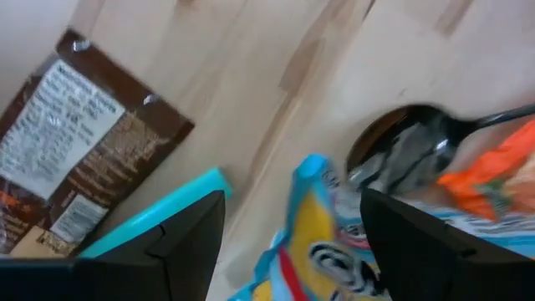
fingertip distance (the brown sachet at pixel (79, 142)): 12.0 centimeters
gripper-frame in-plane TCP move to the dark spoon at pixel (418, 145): right by 6.2 centimeters, up by 1.4 centimeters
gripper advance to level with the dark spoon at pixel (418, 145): 2.8 centimeters
